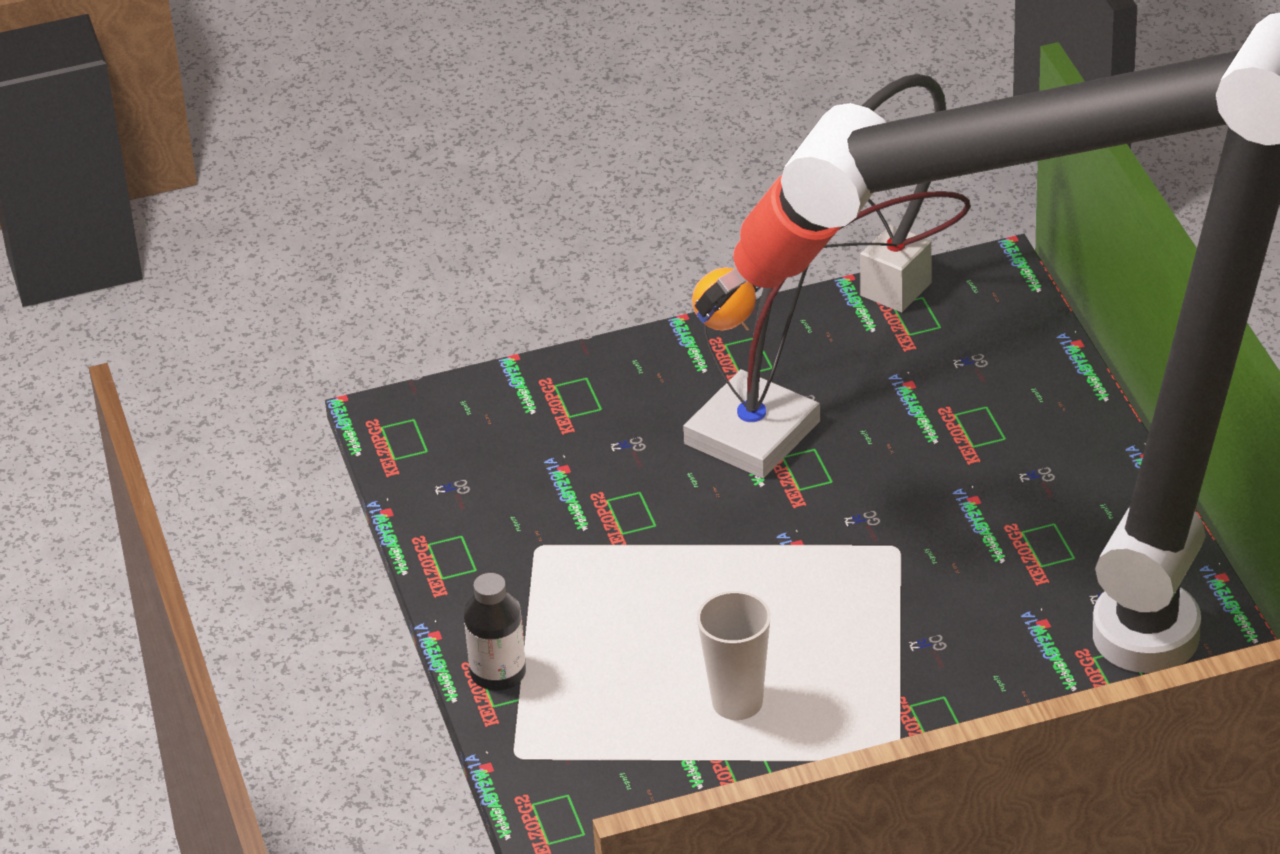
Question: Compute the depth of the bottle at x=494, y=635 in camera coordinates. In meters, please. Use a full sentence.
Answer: Along the camera's viewing axis, the bottle at x=494, y=635 is 3.75 m out.

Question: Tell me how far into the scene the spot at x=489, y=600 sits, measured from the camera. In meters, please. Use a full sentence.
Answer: The camera sees the spot at x=489, y=600 at a depth of 3.73 m.

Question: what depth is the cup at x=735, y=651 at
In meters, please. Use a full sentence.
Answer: The z-distance from the camera to the cup at x=735, y=651 is 3.68 m.

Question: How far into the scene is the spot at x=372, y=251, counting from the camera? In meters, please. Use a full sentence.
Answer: The spot at x=372, y=251 appears at a camera distance of 5.26 m.

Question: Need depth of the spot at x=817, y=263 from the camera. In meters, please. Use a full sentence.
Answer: The z-distance from the camera to the spot at x=817, y=263 is 5.20 m.

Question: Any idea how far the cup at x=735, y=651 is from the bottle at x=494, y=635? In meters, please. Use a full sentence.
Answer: Measured point to point, the cup at x=735, y=651 and the bottle at x=494, y=635 are 0.24 m apart.

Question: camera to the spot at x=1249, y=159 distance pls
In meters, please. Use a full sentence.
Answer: Judging by eye, the spot at x=1249, y=159 is 3.34 m from the camera.

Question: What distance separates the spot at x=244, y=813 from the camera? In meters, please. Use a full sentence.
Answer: The camera depth at the spot at x=244, y=813 is 3.55 m.

